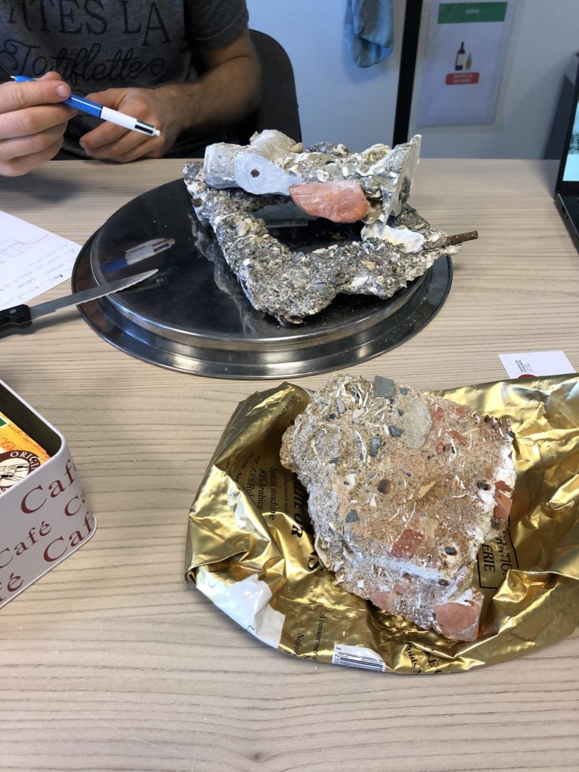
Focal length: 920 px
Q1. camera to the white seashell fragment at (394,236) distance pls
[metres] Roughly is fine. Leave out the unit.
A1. 0.79

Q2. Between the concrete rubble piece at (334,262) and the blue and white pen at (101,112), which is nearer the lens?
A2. concrete rubble piece

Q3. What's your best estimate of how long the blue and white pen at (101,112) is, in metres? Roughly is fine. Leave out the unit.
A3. 0.15

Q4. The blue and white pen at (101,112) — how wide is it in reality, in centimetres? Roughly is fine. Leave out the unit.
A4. 1

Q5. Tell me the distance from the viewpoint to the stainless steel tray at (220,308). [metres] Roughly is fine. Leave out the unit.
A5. 0.77

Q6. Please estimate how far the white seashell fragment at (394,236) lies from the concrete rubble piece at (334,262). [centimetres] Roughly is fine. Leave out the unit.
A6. 7

